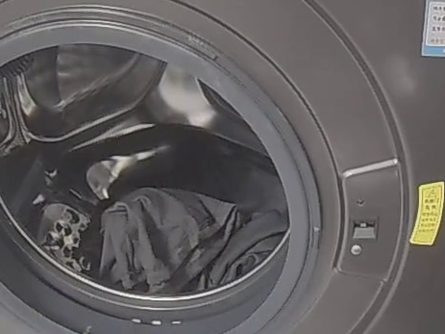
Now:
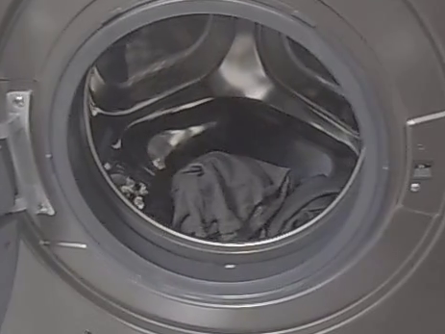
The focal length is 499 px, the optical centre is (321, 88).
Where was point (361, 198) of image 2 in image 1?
[292, 258]
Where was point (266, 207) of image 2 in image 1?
[205, 250]
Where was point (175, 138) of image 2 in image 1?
[118, 165]
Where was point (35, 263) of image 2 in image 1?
out of view
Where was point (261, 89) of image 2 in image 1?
[205, 114]
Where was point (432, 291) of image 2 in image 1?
out of view
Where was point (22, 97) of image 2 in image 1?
out of view
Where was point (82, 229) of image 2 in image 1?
out of view
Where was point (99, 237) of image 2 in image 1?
out of view
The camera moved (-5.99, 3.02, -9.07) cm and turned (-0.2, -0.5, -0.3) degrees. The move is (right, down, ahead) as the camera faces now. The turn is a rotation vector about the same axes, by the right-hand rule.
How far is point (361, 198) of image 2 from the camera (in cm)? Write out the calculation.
Match in image 1: (292, 258)
Lens distortion: too large to triangulate
Estimated depth ≈ 47.7 cm
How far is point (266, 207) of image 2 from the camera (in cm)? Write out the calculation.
Match in image 1: (205, 250)
Lens distortion: too large to triangulate
Estimated depth ≈ 66.4 cm
